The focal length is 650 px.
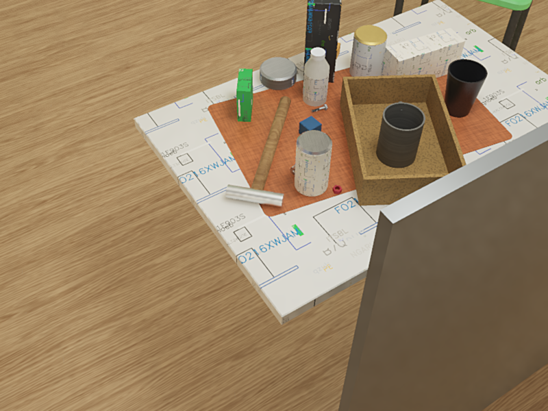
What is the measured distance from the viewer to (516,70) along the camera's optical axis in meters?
1.526

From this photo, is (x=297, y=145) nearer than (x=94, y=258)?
Yes

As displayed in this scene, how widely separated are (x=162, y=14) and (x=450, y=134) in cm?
182.1

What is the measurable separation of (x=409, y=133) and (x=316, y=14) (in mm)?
334

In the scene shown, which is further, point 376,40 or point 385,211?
point 376,40

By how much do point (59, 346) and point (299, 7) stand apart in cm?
176.8

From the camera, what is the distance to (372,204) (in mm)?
1247

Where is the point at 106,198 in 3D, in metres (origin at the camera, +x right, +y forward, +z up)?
(-0.539, 2.077, 0.021)

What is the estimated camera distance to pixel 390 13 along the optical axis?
2.776m

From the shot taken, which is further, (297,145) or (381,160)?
(381,160)

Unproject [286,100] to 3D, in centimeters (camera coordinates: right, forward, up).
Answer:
(2.8, 141.0, 23.0)

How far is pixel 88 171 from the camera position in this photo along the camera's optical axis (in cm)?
215.5

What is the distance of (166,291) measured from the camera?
1.852 meters

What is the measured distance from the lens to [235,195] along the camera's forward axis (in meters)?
1.238

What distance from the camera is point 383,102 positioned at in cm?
143.6

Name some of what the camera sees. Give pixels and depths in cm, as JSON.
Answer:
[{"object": "bottle", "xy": [316, 79], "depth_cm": 137.7}, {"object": "hammer", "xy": [264, 165], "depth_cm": 128.1}, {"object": "box", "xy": [423, 55], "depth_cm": 142.6}, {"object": "can", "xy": [312, 163], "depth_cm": 118.6}]

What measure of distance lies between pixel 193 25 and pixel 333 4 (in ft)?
4.879

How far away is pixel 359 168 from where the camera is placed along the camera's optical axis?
1224 mm
